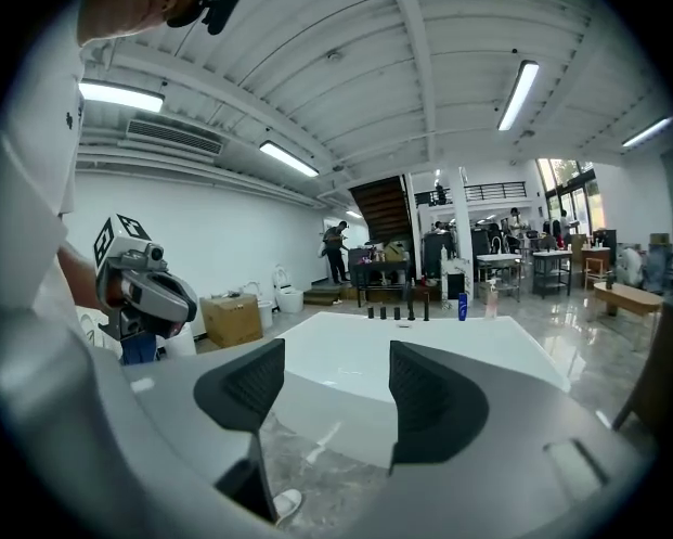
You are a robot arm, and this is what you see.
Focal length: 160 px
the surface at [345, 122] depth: 5.8ft
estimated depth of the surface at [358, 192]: 13.2ft
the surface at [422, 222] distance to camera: 12.9ft
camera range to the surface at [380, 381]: 2.3ft
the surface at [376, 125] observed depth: 6.1ft
